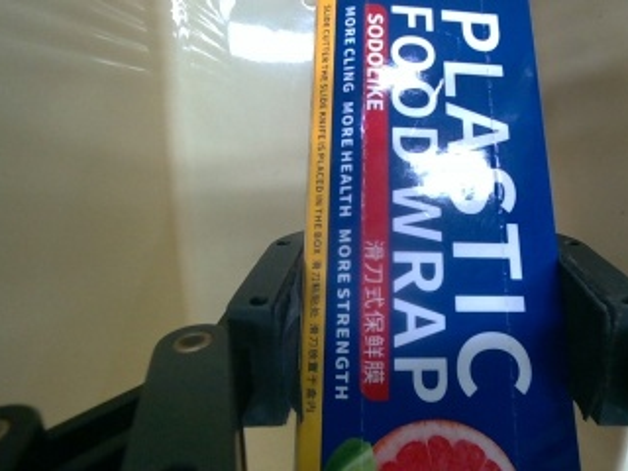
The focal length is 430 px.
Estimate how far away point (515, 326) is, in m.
0.084
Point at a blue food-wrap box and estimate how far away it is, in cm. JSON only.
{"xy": [434, 393], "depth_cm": 7.9}
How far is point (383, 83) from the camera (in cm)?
9.1
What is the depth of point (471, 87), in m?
0.092
